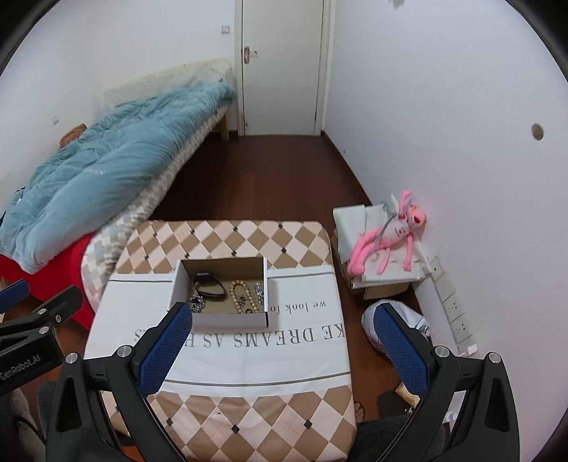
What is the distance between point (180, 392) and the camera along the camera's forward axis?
0.954ft

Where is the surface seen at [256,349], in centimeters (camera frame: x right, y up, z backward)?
(-4.5, -19.7, -36.3)

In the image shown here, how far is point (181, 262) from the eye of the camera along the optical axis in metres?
0.416

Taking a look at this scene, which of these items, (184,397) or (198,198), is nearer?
(184,397)

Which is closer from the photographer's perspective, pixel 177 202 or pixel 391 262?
pixel 391 262

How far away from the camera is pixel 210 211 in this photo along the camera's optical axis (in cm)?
133.1

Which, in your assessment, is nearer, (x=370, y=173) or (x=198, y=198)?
(x=370, y=173)

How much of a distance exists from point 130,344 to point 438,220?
1.019 metres

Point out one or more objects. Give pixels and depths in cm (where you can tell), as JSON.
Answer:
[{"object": "silver chain bracelet", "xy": [196, 302]}, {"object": "pink plush toy", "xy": [387, 238], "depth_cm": 84.8}, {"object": "light-blue quilt", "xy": [107, 159], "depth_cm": 54.8}, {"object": "black band-like bracelet", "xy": [209, 284]}]

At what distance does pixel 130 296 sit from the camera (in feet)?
1.361

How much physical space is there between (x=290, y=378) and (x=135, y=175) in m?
0.743

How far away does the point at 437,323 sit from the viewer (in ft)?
2.157

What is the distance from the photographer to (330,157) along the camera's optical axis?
1921 mm

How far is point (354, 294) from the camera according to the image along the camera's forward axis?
3.088ft

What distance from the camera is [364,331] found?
2.652 ft

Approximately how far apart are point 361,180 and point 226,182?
3.209ft

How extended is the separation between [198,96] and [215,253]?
1422 millimetres

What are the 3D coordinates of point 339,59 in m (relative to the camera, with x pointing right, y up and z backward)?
(0.509, 1.617, -1.389)
